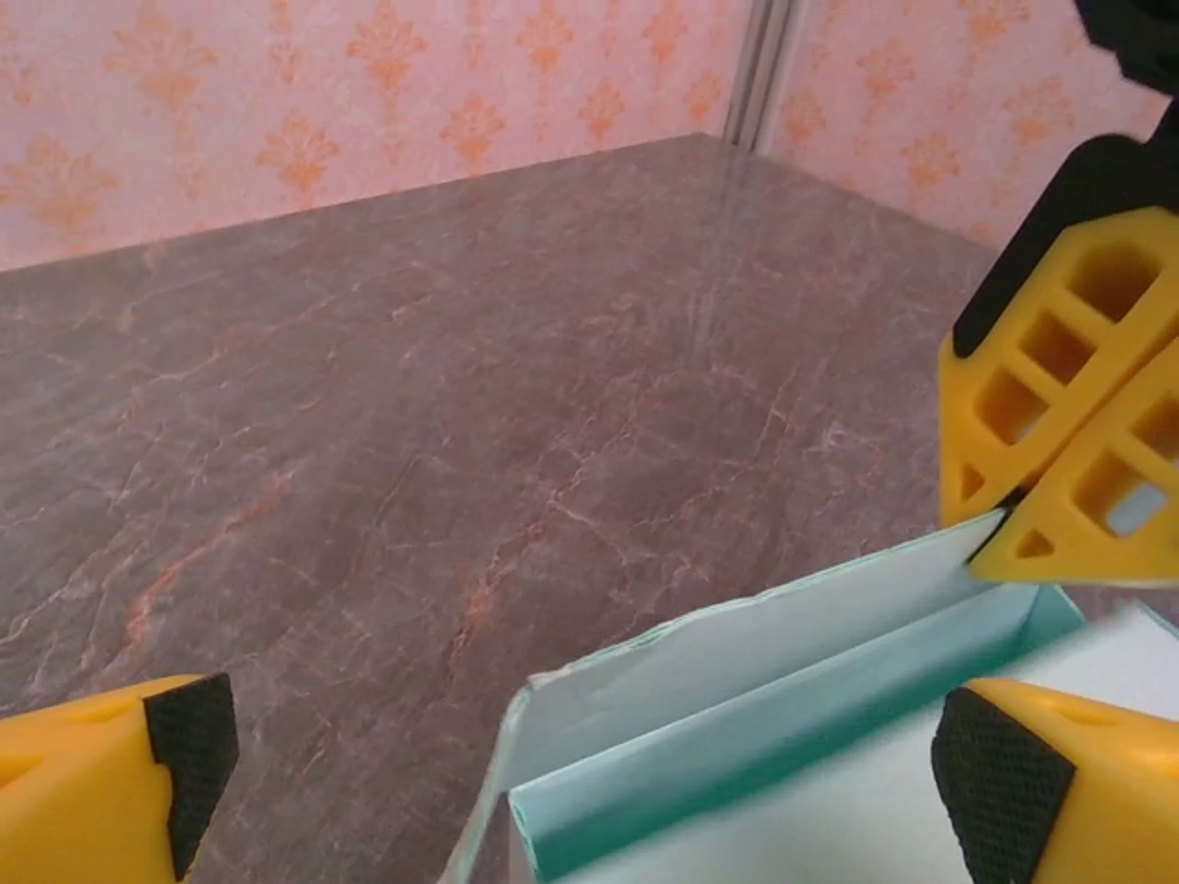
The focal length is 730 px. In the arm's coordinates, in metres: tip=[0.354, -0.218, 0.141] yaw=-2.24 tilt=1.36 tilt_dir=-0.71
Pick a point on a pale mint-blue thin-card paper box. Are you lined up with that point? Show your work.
Pale mint-blue thin-card paper box: pixel (743, 744)
Where the gripper would land if lowered vertically: (568, 799)
Offset right in the image: about 0.032 m
Offset up in the image: about 0.015 m
Image right, in the arm's axes = (cos(yaw), sin(yaw)) = (cos(-2.24), sin(-2.24)) = (-0.620, -0.784)
Image up, in the arm's axes = (-sin(yaw), cos(yaw)) = (0.784, -0.620)
Move = offset right * image right + offset up * image up = 0.032 * (-0.620, -0.784) + 0.015 * (0.784, -0.620) = (-0.008, -0.034) m
New position = tip + move = (0.354, -0.218) + (-0.008, -0.034) = (0.346, -0.252) m
Length of the move = sqrt((-0.008)^2 + (-0.034)^2) = 0.035 m
Lined up (within 0.02 m)? 0.035 >= 0.02, so no
